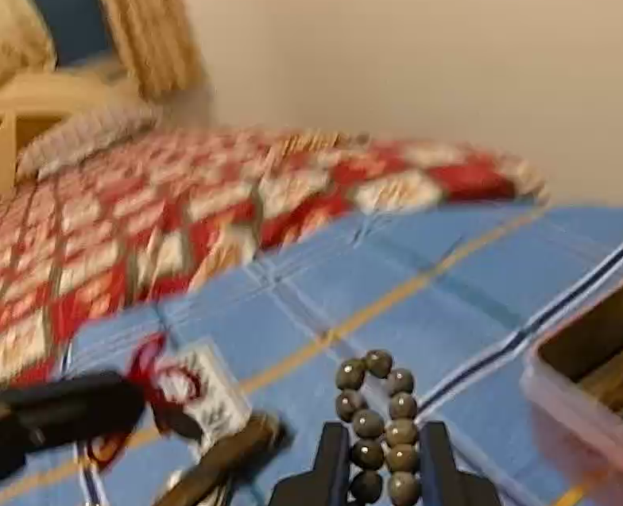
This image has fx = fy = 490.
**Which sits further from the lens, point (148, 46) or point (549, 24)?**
point (148, 46)

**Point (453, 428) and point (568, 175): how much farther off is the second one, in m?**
1.12 m

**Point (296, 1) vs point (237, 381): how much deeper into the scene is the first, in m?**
1.71 m

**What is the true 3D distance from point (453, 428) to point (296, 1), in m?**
2.15 m

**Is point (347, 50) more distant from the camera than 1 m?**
yes

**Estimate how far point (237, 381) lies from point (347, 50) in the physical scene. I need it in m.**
1.84 m

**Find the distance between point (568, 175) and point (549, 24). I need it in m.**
0.47 m

